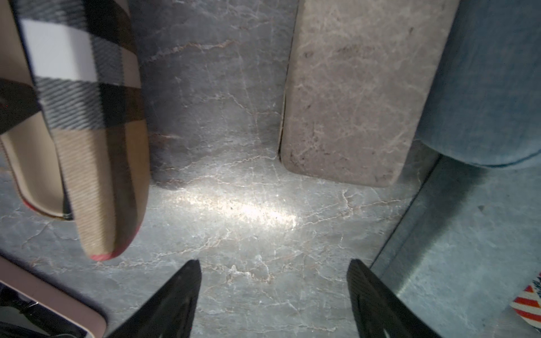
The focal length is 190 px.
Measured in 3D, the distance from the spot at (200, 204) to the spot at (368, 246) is 14 centimetres.
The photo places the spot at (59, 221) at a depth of 17 centimetres.
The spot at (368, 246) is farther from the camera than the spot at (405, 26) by 7 centimetres.
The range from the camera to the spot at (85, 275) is 18 centimetres.
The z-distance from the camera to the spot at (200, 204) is 15 centimetres.
